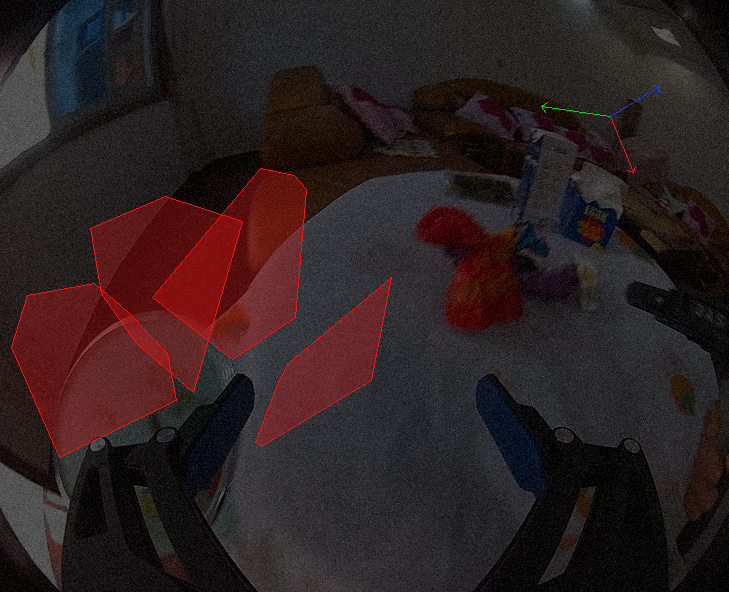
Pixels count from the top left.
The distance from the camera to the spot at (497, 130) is 1.699 metres.
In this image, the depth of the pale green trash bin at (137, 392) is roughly 0.234 metres.
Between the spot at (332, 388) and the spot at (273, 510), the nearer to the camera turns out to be the spot at (273, 510).
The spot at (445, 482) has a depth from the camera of 0.122 metres.
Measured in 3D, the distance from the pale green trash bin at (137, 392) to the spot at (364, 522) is 0.295 metres.
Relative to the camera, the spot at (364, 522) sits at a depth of 0.106 metres.
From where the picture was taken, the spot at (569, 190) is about 0.301 metres away.
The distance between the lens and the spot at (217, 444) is 0.073 metres.
